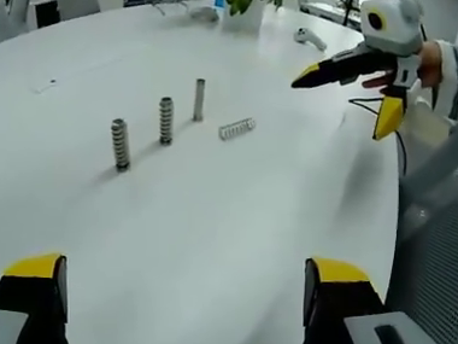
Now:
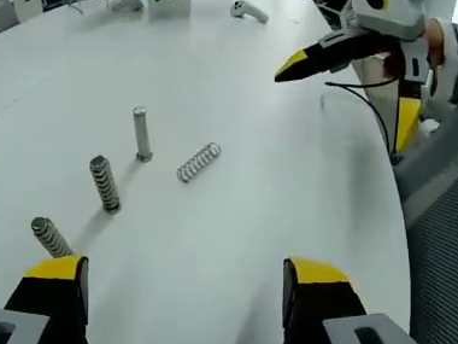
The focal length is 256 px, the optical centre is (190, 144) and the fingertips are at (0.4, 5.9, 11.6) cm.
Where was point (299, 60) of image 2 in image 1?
[313, 71]
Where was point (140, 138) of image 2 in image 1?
[197, 101]
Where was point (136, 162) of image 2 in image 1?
[190, 121]
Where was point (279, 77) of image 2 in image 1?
[295, 84]
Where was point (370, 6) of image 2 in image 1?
[372, 27]
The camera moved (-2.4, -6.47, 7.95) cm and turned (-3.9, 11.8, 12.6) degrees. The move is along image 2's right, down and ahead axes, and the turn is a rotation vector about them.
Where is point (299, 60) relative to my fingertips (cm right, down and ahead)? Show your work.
In image 1: (313, 71)
Lens distortion: too large to triangulate
Depth ≈ 25.2 cm
Right of the camera ≈ 11.9 cm
Down from the camera ≈ -9.1 cm
From the fingertips = (right, down, depth) - fingertips = (11.9, -9.1, 25.2) - (0.4, 5.9, 11.6) = (11.5, -15.0, 13.6) cm
Between the fingers? no
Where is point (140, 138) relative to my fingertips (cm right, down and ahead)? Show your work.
In image 1: (197, 101)
Lens distortion: small
Without the rotation = (197, 101) rotated by (3.9, -11.8, -12.6) degrees = (132, 87)
Shift in y = 87 - 138 = -51 px
Pixels from centre = 87 - 144 = -57 px
Depth = (focal length * move down - pixels from centre * move ahead) / shift = (256 * (-6.47) - (-57) * 7.95) / (-51) = (-1656.32 - (-453.15)) / (-51) = -1203.17 / (-51) = 23.6 cm
Right of the camera ≈ -4.8 cm
Down from the camera ≈ -0.6 cm
From the fingertips = (right, down, depth) - fingertips = (-4.8, -0.6, 23.6) - (0.4, 5.9, 11.6) = (-5.2, -6.5, 12.0) cm
Between the fingers? no
